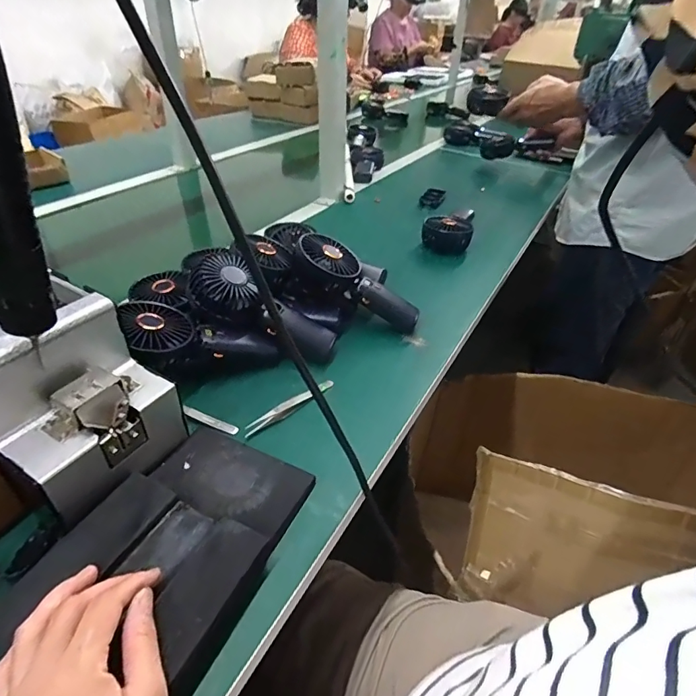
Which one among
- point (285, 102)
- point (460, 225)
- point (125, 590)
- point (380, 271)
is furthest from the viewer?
point (285, 102)

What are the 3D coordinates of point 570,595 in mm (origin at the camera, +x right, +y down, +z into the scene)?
(263, 294, 535)

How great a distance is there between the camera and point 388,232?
98.4cm

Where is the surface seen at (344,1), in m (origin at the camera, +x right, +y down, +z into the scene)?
(-0.006, -0.590, 0.769)

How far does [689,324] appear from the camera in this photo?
1.450 metres

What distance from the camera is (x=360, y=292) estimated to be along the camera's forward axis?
0.595m

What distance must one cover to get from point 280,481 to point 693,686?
11.87 inches

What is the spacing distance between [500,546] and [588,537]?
0.115m

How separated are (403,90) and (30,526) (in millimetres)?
2199

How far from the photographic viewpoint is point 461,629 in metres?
0.489

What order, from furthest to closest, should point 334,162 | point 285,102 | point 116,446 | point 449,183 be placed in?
point 285,102 → point 449,183 → point 334,162 → point 116,446

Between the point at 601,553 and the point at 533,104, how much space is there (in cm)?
77.8

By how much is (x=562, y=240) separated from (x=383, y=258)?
39.2cm

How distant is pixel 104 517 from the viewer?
35.3 cm

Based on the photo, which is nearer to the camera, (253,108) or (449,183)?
(449,183)

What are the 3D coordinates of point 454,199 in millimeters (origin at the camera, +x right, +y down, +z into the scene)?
(239, -332, 1010)

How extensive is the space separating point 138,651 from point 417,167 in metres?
1.099

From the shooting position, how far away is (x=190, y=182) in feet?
3.771

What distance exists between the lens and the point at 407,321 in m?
0.597

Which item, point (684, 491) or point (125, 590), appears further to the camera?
point (684, 491)

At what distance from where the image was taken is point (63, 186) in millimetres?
1052

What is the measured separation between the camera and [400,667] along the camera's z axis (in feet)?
1.514

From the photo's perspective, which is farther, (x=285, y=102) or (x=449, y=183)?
(x=285, y=102)
